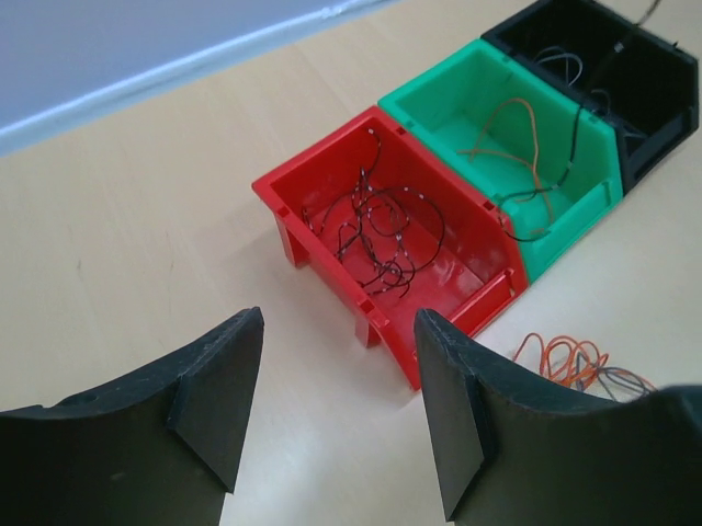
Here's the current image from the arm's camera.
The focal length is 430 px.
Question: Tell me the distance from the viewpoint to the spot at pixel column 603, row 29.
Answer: 15.5in

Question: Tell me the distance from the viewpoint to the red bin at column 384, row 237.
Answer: 14.5in

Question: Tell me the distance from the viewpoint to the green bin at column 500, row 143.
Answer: 16.0in

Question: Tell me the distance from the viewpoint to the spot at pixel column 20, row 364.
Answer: 12.8in

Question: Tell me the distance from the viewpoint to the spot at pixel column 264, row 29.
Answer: 19.3in

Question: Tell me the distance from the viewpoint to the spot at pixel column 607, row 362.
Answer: 12.9in

